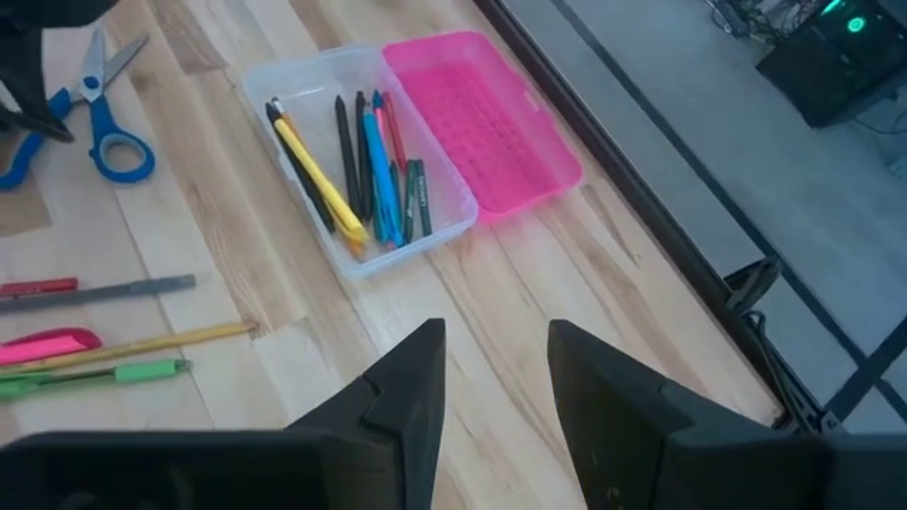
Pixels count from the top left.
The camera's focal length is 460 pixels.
To get the green pen at (152, 373) farther from the gripper, should someone slide it left or right in the camera image?
a) right b) left
b)
If this image were projected onto a thin translucent screen, which side of the yellow marker at (350, 225) would the green pen at (152, 373) seem to be on, right or left, to someone standing behind the screen?
a) left b) right
b)
Of the yellow marker at (350, 225) or the pink highlighter at (54, 342), which would a right-moving sweep hit last?
a) the yellow marker b) the pink highlighter
a)
